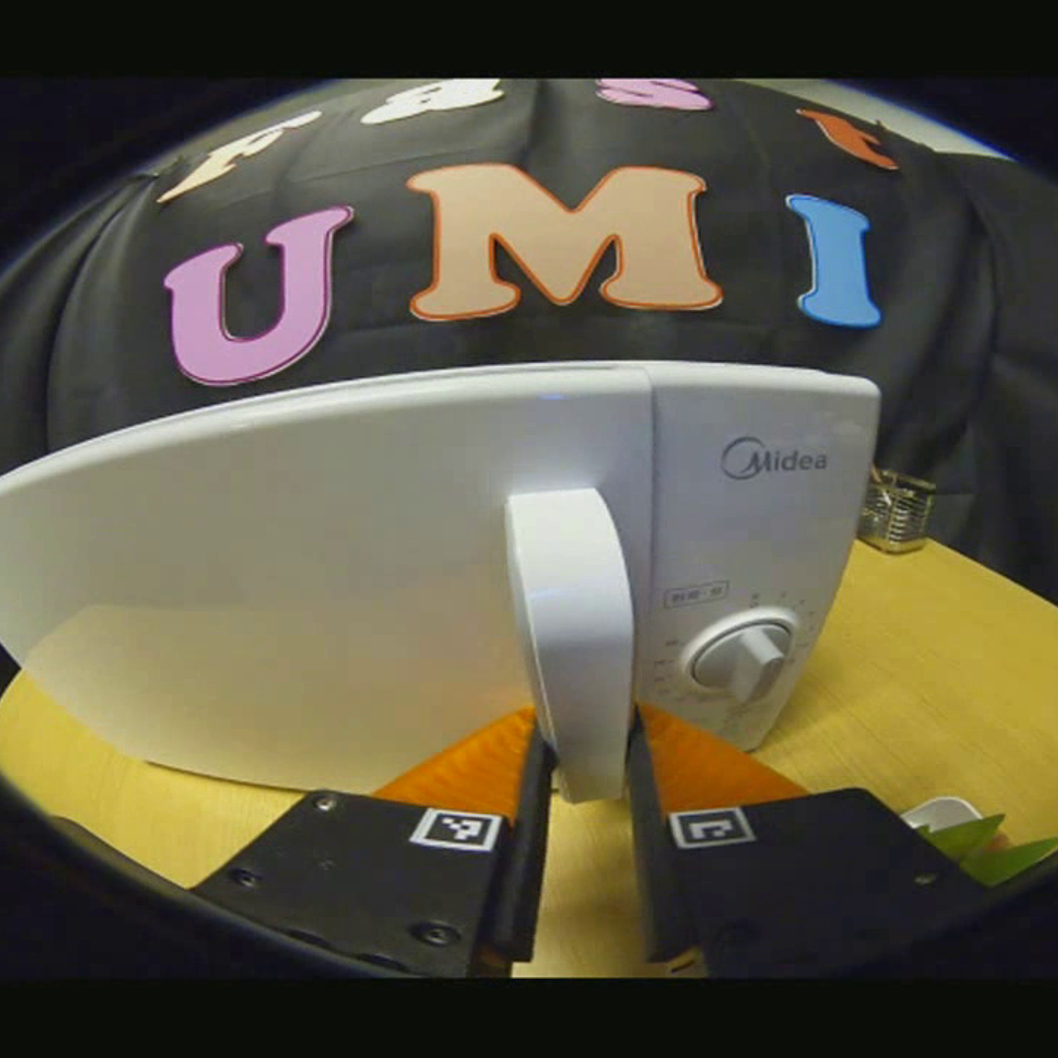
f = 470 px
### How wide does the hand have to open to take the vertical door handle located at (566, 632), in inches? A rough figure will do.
1 in

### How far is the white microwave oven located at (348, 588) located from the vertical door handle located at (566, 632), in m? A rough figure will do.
0.07 m

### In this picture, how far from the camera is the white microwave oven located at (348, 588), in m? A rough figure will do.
0.12 m

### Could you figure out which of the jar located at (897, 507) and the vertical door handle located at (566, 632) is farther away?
the jar

